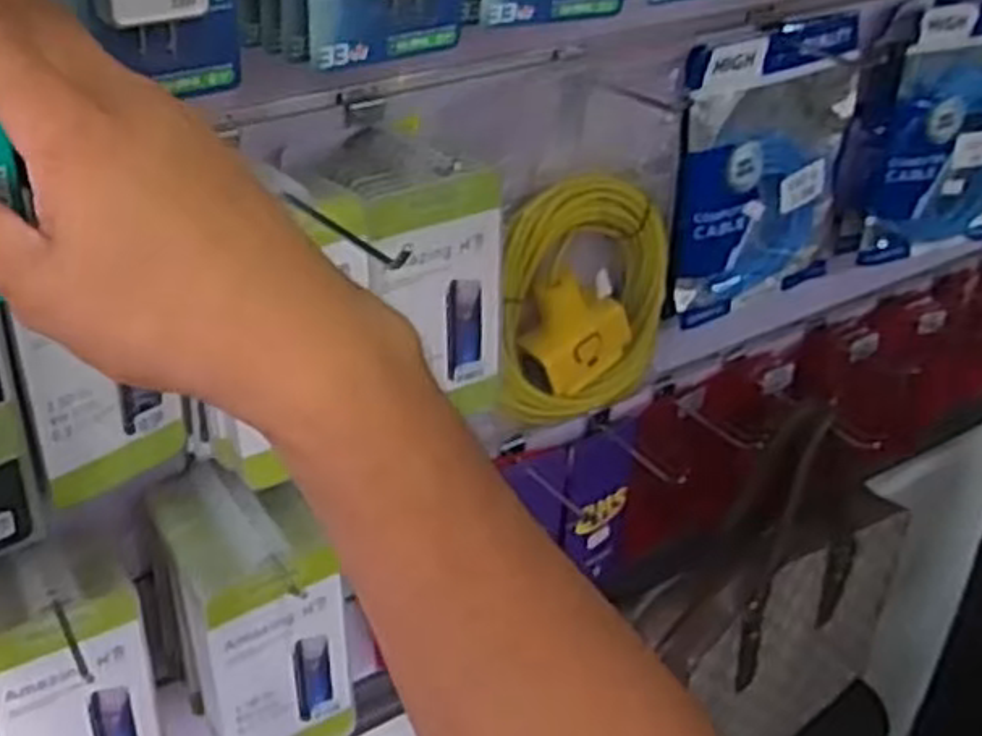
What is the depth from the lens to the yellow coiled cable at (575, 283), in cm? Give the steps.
Opposite edges: (586, 173), (586, 416)
Physical span across the view: about 17.8 cm
Apparent span = 416 - 173 = 243 px
Focal length: about 1060 px
Distance = focal length * physical span / apparent span = 1060 * 17.8 / 243 = 77.6 cm
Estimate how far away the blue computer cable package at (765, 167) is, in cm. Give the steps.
Opposite edges: (856, 10), (678, 324)
Physical span across the view: about 28.2 cm
Apparent span = sqrt((856 - 678)^2 + (324 - 10)^2) = 361 px
Distance = focal length * physical span / apparent span = 1060 * 28.2 / 361 = 82.8 cm
